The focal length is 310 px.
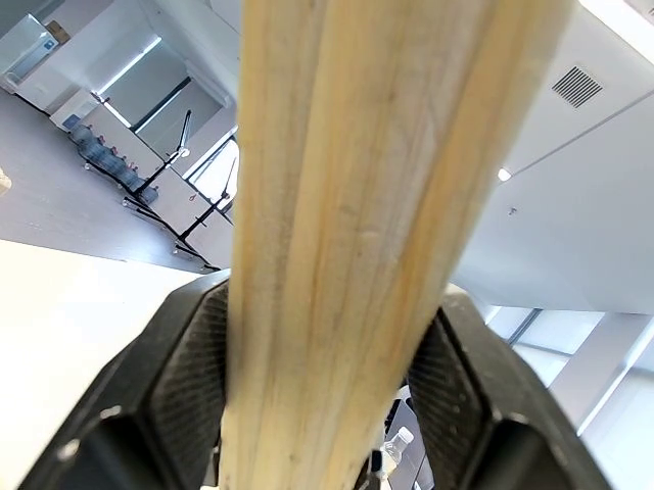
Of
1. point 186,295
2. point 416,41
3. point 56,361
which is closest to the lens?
point 416,41

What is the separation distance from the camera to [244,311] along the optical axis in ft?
0.221

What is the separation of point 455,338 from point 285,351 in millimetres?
36

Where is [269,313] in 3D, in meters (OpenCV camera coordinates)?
(-0.012, 0.011, 0.067)

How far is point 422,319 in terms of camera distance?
0.218ft

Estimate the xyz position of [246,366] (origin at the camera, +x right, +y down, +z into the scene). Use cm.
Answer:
(-1.9, 2.5, 7.3)

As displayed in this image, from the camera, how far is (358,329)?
0.067 meters

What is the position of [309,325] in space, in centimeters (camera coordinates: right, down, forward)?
(-0.4, 1.4, 6.7)

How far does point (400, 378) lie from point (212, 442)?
0.046 meters

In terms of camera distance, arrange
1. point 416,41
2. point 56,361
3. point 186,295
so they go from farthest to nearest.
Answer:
point 56,361
point 186,295
point 416,41

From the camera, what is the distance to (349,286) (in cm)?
6.3

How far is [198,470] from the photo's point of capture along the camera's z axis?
0.064 meters

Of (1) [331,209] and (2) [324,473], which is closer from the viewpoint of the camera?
(1) [331,209]

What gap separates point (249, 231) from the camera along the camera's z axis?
61 mm

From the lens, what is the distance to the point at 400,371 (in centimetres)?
7.3

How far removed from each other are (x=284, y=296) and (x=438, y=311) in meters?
0.034

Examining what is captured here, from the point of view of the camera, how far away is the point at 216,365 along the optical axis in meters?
0.072

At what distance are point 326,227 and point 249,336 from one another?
31 millimetres

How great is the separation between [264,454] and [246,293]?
5.1 cm

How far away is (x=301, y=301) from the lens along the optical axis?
0.212 ft

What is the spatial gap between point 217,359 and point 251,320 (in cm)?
1.4

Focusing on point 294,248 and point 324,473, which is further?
point 324,473

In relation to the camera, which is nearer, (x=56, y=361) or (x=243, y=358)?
(x=243, y=358)
